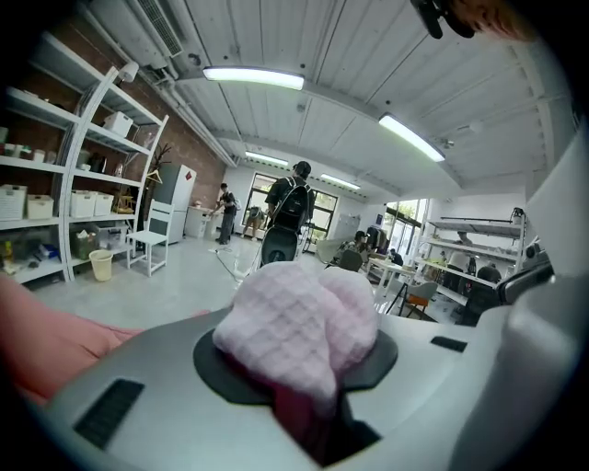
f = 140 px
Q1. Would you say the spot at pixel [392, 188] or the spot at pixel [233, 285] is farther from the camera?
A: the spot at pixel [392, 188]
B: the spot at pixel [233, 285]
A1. A

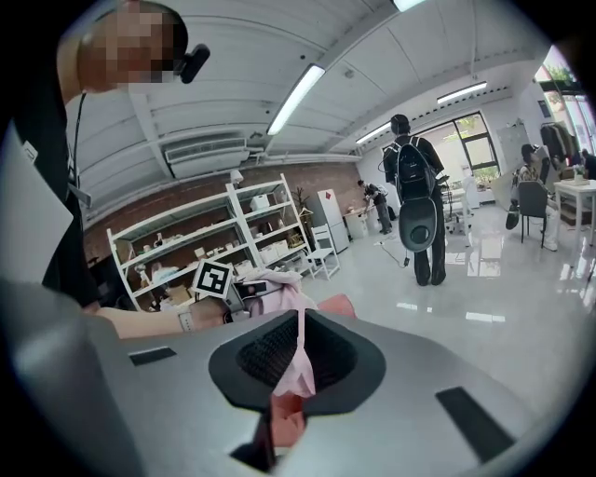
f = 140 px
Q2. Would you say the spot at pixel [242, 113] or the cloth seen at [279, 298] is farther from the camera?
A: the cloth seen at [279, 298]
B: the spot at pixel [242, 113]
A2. B

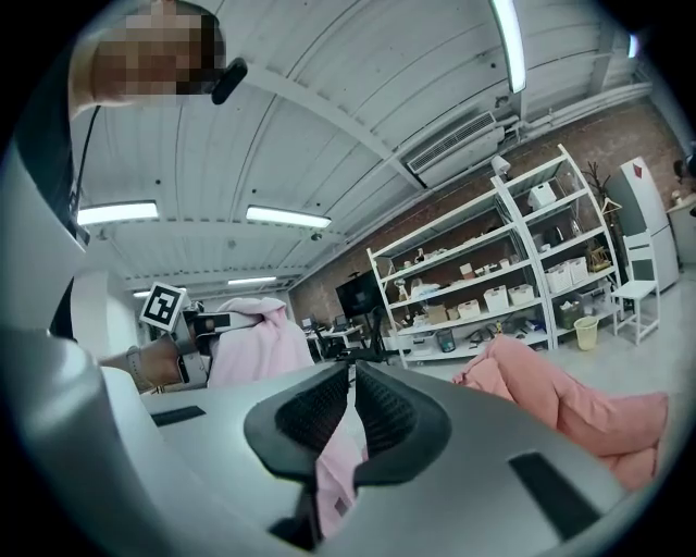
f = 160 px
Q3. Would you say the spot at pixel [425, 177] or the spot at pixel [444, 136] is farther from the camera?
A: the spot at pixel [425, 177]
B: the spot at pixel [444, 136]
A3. A

